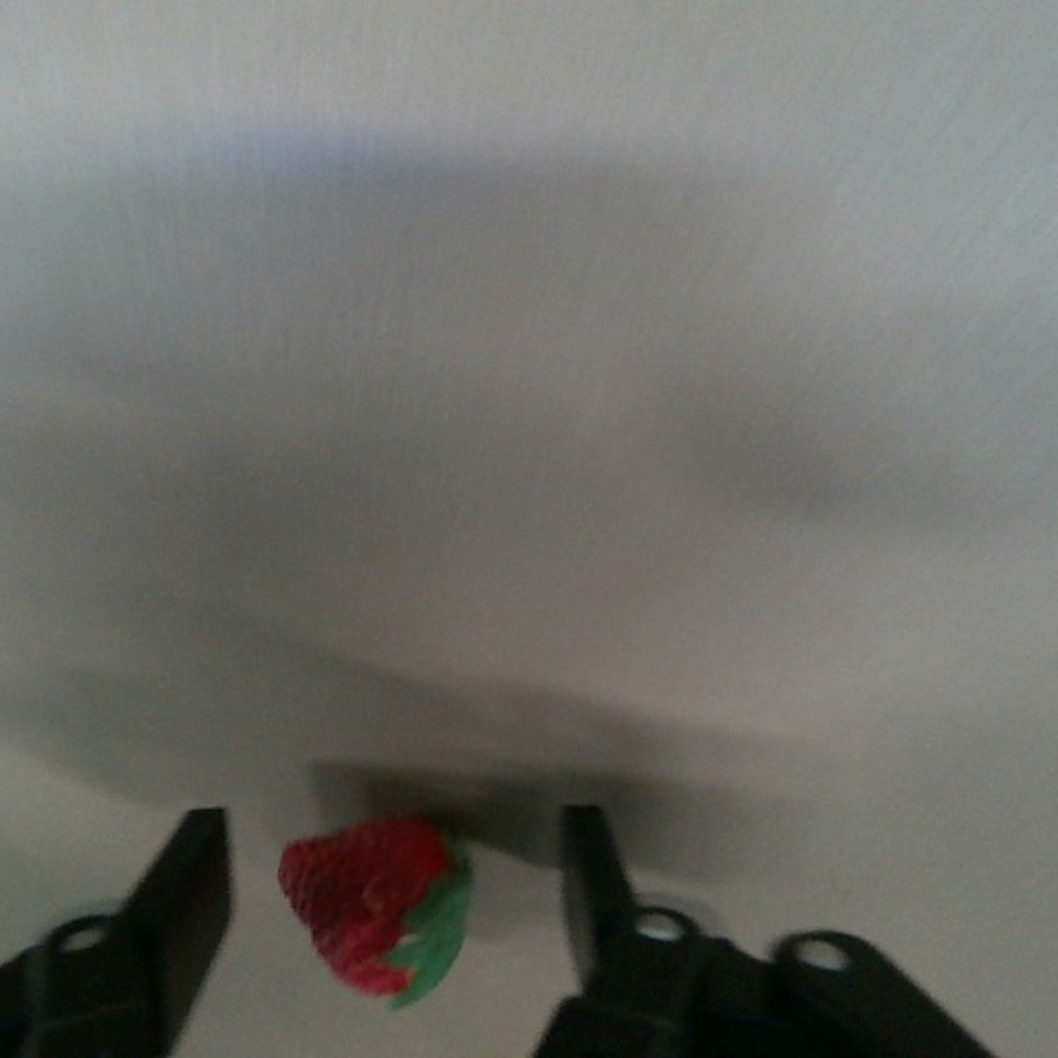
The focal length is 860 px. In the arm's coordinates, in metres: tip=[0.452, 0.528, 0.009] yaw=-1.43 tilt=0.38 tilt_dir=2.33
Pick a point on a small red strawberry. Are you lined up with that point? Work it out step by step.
Small red strawberry: at (380, 891)
Spot straight below the gripper: (394, 842)
Error right in the image ≈ 0.005 m
Error up in the image ≈ 0.006 m (measured parallel to the ground, though from here the point appears below the landing spot)
Image right, in the arm's axes = (cos(yaw), sin(yaw)) = (cos(-1.43), sin(-1.43)) = (0.140, -0.990)
Image up, in the arm's axes = (-sin(yaw), cos(yaw)) = (0.990, 0.140)
Move = error right × image right + error up × image up = 0.005 × (0.140, -0.990) + 0.006 × (0.990, 0.140) = (0.007, -0.004) m
New position = tip + move = (0.452, 0.528) + (0.007, -0.004) = (0.459, 0.524) m
Length of the move = √(0.007² + (-0.004)²) = 0.008 m
Lined up (within 0.02 m)? 0.008 < 0.02, so yes
